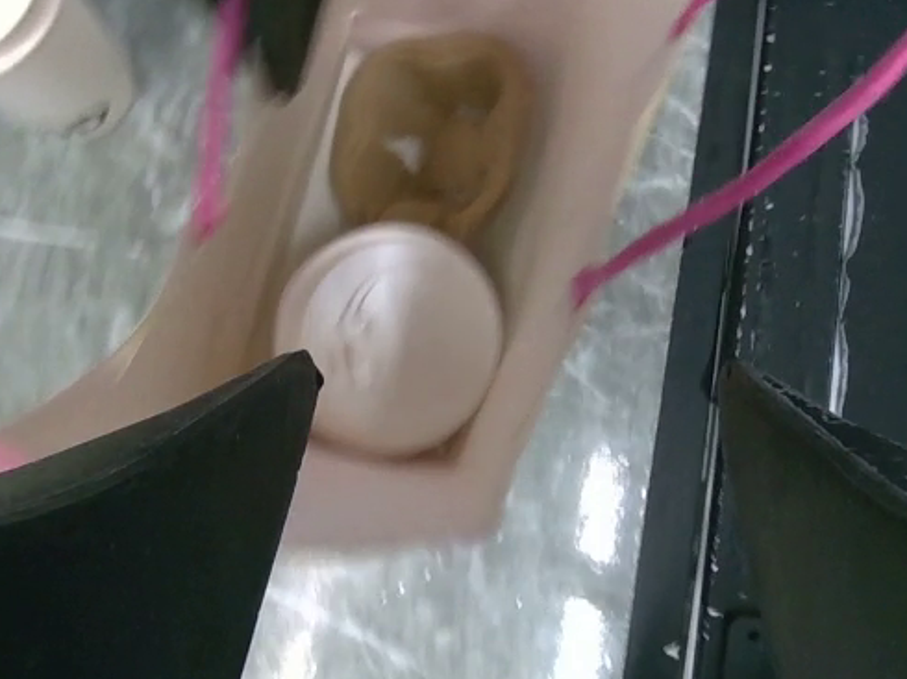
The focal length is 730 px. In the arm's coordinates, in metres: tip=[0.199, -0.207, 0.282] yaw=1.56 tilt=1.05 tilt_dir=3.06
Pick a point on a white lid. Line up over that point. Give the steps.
White lid: at (395, 311)
Going straight down, the gripper lands at: (491, 393)
Error right in the image ~ -0.039 m
Error up in the image ~ 0.031 m
Image right, in the arm's axes = (cos(yaw), sin(yaw)) = (cos(1.56), sin(1.56)) = (0.011, 1.000)
Image up, in the arm's axes = (-sin(yaw), cos(yaw)) = (-1.000, 0.011)
Move = error right * image right + error up * image up = -0.039 * (0.011, 1.000) + 0.031 * (-1.000, 0.011) = (-0.031, -0.039) m
Goal = tip + move = (0.199, -0.207) + (-0.031, -0.039) = (0.168, -0.246) m
Distance to move = sqrt((-0.031)**2 + (-0.039)**2) = 0.050 m
Lined up before the move (within 0.02 m)? 0.050 >= 0.02, so no
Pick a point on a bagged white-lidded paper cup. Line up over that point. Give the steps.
Bagged white-lidded paper cup: at (41, 63)
Going straight down, the gripper lands at: (491, 393)
Error right in the image ~ -0.202 m
Error up in the image ~ 0.143 m
Image right, in the arm's axes = (cos(yaw), sin(yaw)) = (cos(1.56), sin(1.56)) = (0.011, 1.000)
Image up, in the arm's axes = (-sin(yaw), cos(yaw)) = (-1.000, 0.011)
Move = error right * image right + error up * image up = -0.202 * (0.011, 1.000) + 0.143 * (-1.000, 0.011) = (-0.145, -0.200) m
Goal = tip + move = (0.199, -0.207) + (-0.145, -0.200) = (0.054, -0.407) m
Distance to move = sqrt((-0.145)**2 + (-0.200)**2) = 0.247 m
Lined up before the move (within 0.02 m)? 0.247 >= 0.02, so no
